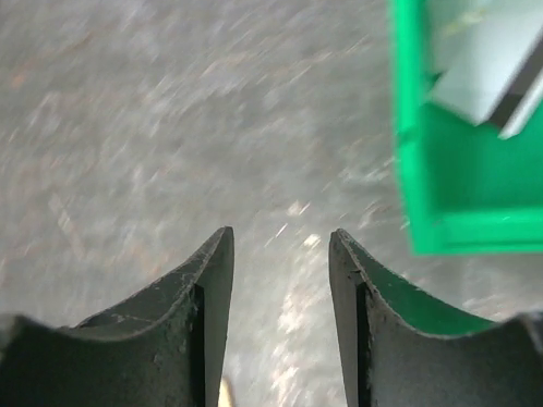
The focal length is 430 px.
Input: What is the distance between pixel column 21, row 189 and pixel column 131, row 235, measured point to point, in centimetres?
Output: 14.4 centimeters
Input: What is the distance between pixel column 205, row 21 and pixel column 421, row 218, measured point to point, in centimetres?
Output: 24.1 centimeters
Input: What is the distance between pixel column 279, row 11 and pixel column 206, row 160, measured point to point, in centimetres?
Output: 12.7 centimeters
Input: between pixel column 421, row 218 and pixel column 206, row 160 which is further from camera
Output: pixel column 206, row 160
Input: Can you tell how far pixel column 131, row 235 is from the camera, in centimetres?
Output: 35.6 centimeters
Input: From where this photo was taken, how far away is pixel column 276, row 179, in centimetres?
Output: 30.7 centimeters
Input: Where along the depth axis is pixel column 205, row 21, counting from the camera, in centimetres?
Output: 34.4 centimeters
